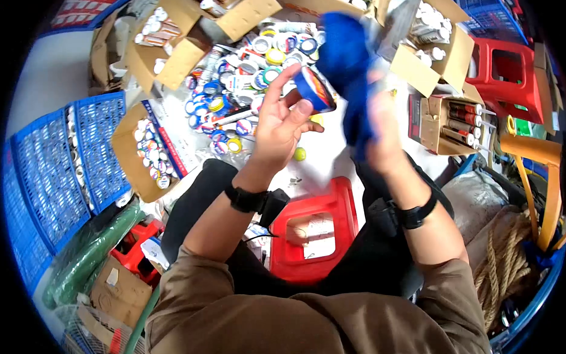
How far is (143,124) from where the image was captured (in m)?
0.824

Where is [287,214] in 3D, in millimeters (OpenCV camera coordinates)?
(15, 143, 714)

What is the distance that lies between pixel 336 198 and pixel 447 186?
1.953ft

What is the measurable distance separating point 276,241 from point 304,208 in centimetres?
16.9

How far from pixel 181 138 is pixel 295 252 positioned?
0.902 m

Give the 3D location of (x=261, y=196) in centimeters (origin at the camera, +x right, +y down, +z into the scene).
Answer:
(-3.5, 3.1, 29.6)

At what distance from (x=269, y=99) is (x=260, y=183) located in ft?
0.409

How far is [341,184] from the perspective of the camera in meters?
0.841

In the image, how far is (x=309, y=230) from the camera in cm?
102.5

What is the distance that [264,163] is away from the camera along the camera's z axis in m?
0.265

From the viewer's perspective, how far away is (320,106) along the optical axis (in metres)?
0.210

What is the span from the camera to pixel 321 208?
714 mm

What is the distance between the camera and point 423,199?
0.687ft

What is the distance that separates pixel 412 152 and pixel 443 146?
8.86 inches

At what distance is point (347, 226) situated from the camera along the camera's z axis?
2.086 feet

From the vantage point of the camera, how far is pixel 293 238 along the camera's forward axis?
1.058 meters

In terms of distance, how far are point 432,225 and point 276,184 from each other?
0.776 meters

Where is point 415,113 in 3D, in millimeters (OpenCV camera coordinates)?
(574, -276, 630)
